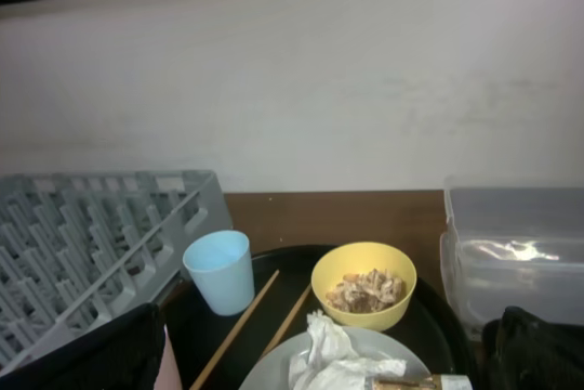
foreground pick, the bowl at x=355, y=258 vs the plate at x=376, y=346: the plate
the bowl at x=355, y=258 physical width: 119 mm
the shallow black tray at x=429, y=330 camera range: 380 mm
measured distance the shallow black tray at x=429, y=330 to the bowl at x=355, y=258: 125 mm
